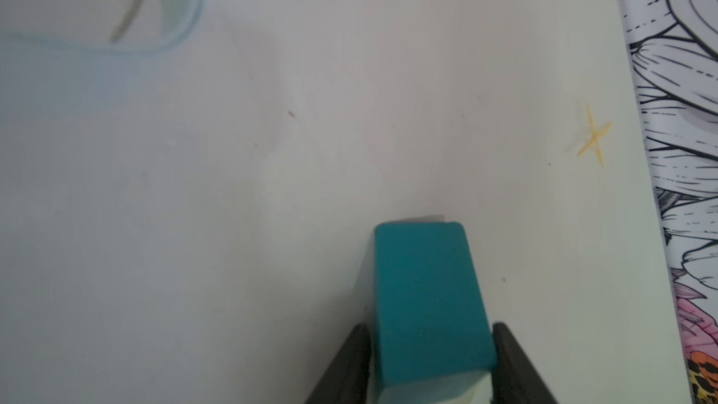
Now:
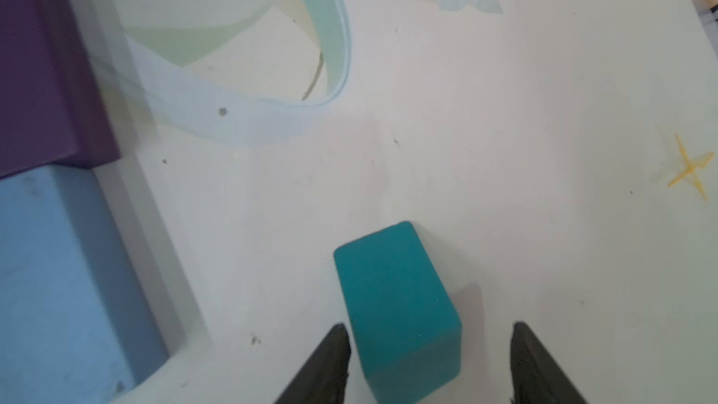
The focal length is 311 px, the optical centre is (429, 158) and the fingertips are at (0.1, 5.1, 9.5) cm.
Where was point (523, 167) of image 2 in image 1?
[451, 143]
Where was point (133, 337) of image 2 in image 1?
out of view
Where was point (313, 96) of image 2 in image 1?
[135, 35]
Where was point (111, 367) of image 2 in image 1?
out of view
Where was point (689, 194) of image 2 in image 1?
[591, 162]
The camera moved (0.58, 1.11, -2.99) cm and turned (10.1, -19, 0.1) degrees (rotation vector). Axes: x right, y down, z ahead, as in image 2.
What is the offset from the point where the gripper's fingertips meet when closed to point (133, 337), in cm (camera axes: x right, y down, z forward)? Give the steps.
In image 1: out of view, so can't triangulate
Depth by eye ~ 8.8 cm
Right of the camera ~ -8.4 cm
Down from the camera ~ 4.7 cm
Offset = (right, down, depth) - fingertips = (-8.4, 4.7, 8.8) - (0.1, 5.1, 9.5) = (-8.5, -0.4, -0.7) cm
Between the fingers? no
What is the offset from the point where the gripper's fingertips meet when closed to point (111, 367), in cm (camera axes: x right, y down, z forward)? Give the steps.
In image 1: out of view, so can't triangulate
Depth by eye ~ 8.3 cm
Right of the camera ~ -8.5 cm
Down from the camera ~ 5.2 cm
Offset = (right, down, depth) - fingertips = (-8.5, 5.2, 8.3) - (0.1, 5.1, 9.5) = (-8.6, 0.1, -1.2) cm
Between the fingers? no
